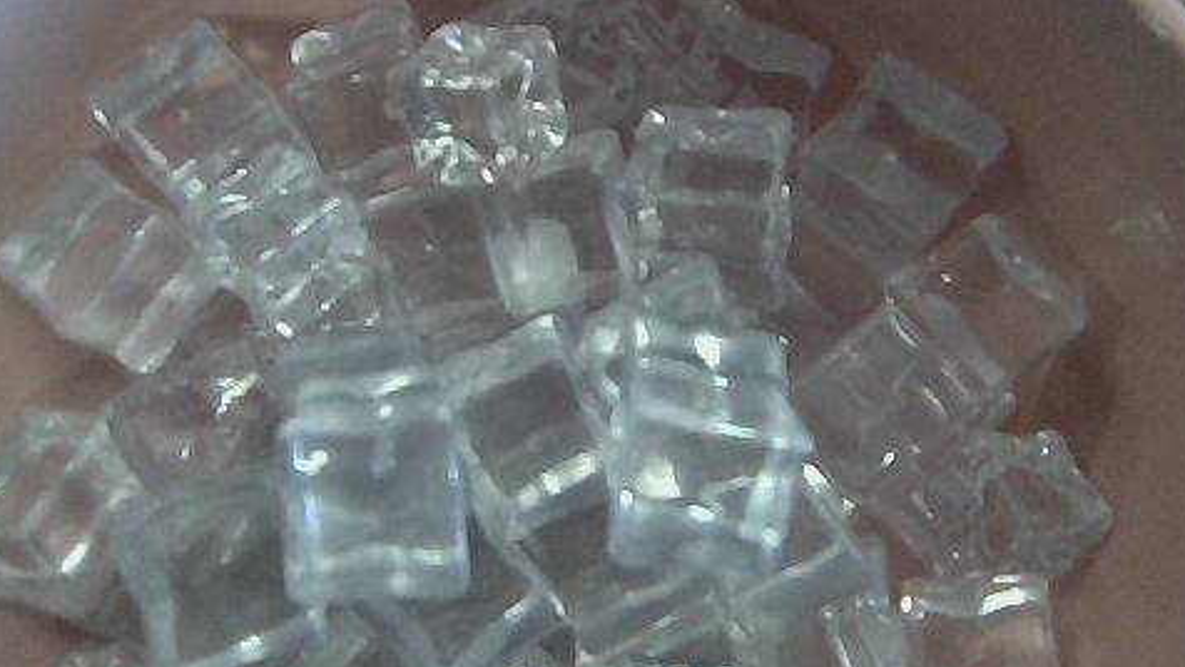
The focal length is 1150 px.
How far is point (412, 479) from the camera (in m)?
0.139
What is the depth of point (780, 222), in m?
0.170
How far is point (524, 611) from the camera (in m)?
0.168
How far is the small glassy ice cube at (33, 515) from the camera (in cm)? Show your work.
Physical size ~ 2.9 cm
Edge pixels: (9, 601), (62, 412)
Apparent size = sqrt((62 - 9)**2 + (601 - 412)**2) = 196 px
Distance from the camera = focal length * physical size / apparent size = 1150 * 2.9 / 196 = 17.0 cm
